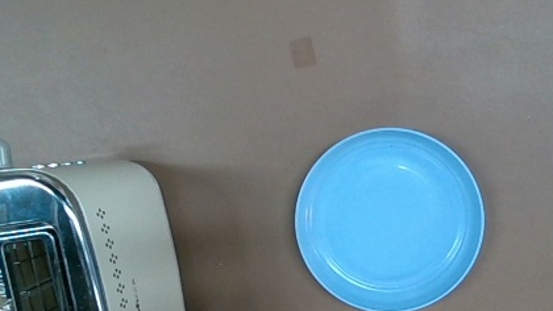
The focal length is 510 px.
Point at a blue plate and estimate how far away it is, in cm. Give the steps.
Position in the image: (389, 218)
Edge pixels: (324, 154), (456, 287)
Size in pixels = √((456 - 324)² + (287 - 154)²) = 187 px
Physical size ≈ 20.0 cm
Distance = focal length × physical size / size in pixels = 510 × 20.0 / 187 = 54.5 cm
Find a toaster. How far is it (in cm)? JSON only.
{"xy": [70, 237], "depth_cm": 39.7}
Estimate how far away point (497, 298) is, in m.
0.567
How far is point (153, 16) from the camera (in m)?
0.551
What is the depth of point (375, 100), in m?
0.548
